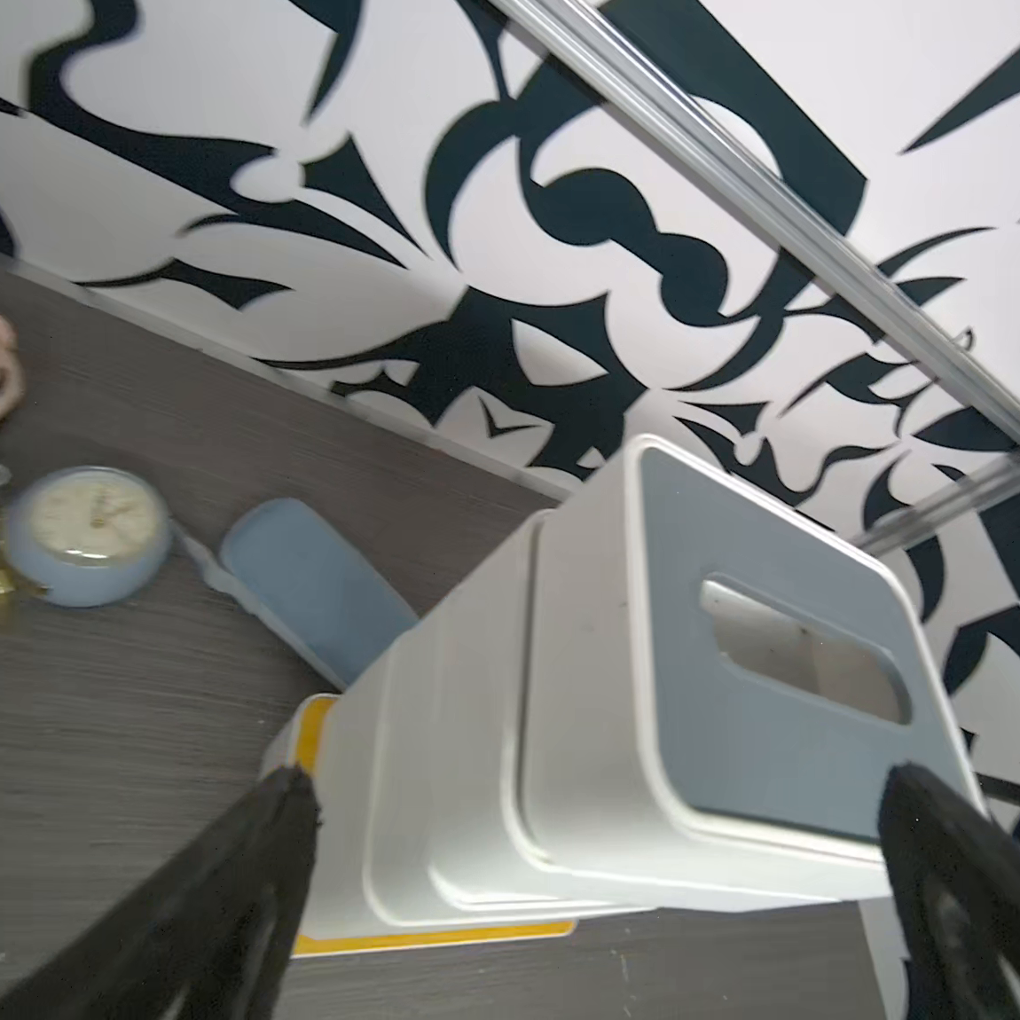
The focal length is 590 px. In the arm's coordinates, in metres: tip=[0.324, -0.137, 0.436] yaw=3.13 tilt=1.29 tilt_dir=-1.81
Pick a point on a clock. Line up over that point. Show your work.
Clock: pixel (84, 537)
Going straight down, the gripper lands at: (147, 987)
Error right in the picture: about -0.135 m
Error up in the picture: about 0.204 m
Picture right, in the arm's axes = (cos(yaw), sin(yaw)) = (cos(3.13), sin(3.13)) = (-1.000, 0.012)
Picture up, in the arm's axes = (-sin(yaw), cos(yaw)) = (-0.012, -1.000)
Move = error right * picture right + error up * picture up = -0.135 * (-1.000, 0.012) + 0.204 * (-0.012, -1.000) = (0.133, -0.206) m
Target = tip + move = (0.324, -0.137) + (0.133, -0.206) = (0.457, -0.343) m
Distance to move = sqrt(0.133^2 + (-0.206)^2) = 0.245 m
Lined up to begin with (within 0.02 m)? 0.245 >= 0.02, so no
